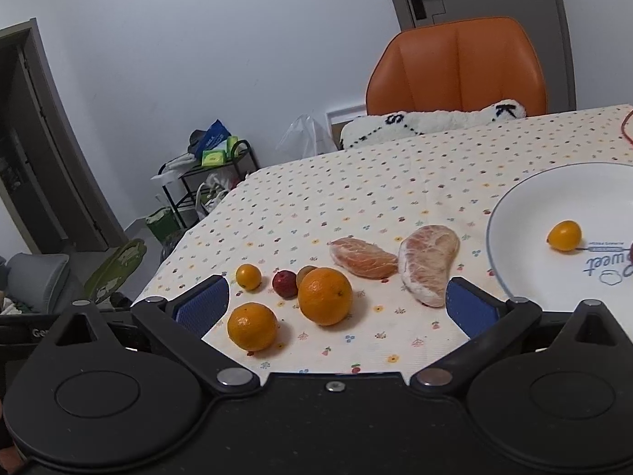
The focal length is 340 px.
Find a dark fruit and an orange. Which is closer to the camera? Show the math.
Dark fruit: pixel (284, 279), depth: about 29.1 cm
Orange: pixel (324, 292), depth: about 23.9 cm
Comparison: 23.9 < 29.1
Answer: orange
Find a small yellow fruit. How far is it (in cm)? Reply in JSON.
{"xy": [565, 237], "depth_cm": 21.6}
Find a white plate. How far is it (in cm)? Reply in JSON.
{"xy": [618, 203], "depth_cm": 22.7}
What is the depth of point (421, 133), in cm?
77.0
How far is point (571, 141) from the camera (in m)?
0.376
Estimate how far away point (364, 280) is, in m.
0.286
